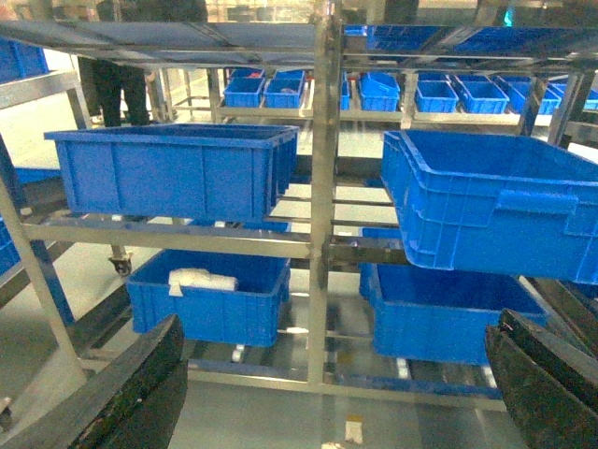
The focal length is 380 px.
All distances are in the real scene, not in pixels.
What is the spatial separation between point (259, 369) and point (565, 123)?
118.1cm

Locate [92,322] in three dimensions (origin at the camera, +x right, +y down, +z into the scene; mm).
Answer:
(-619, 251, 1082)

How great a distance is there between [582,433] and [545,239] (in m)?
0.58

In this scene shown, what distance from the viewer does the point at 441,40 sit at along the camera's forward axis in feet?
2.25

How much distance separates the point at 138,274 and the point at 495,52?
1046 mm

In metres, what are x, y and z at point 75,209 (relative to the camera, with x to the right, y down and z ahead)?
(-0.512, -0.057, 0.827)

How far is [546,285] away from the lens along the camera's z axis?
129.0 centimetres

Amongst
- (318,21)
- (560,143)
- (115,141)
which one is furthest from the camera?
(560,143)

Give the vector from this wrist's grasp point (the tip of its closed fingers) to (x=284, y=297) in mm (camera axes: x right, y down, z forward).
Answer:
(-82, 171, 1063)

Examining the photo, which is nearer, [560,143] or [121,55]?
[121,55]

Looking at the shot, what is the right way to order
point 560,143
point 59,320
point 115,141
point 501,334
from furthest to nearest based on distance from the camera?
point 560,143 > point 59,320 > point 115,141 > point 501,334

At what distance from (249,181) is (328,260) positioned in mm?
225

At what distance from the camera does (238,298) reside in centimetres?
98.6

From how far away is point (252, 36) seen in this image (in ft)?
2.24

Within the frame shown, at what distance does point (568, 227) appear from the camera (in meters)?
0.56

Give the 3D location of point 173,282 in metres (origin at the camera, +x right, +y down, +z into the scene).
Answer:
(-0.355, 0.126, 0.996)

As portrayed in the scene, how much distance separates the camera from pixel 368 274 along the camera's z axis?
123.1 centimetres

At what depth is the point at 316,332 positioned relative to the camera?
85.0 centimetres

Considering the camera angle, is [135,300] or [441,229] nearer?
[441,229]

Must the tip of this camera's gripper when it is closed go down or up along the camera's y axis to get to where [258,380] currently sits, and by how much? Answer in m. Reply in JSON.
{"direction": "down", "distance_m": 0.344}

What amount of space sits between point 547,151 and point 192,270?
0.90 m

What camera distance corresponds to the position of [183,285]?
998 mm

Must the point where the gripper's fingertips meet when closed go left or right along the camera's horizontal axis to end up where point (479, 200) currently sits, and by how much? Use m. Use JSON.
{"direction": "right", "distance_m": 0.243}

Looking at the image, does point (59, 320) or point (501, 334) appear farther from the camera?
point (59, 320)

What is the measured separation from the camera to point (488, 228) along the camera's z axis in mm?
573

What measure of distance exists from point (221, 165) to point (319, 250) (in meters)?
0.26

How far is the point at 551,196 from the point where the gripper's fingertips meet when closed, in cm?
54.6
